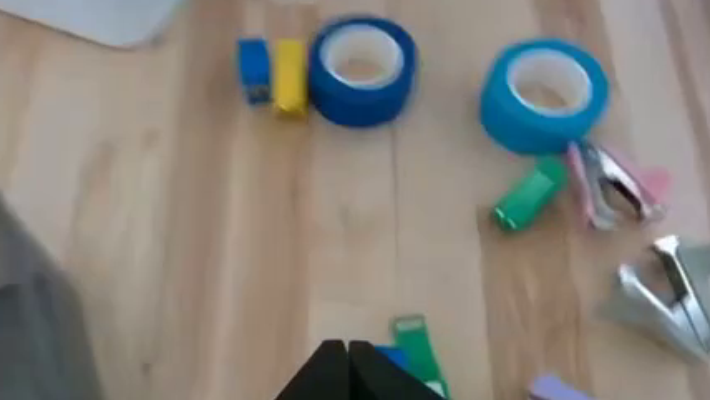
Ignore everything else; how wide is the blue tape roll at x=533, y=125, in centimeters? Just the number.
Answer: 6
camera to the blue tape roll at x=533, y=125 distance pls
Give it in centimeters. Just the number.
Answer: 28
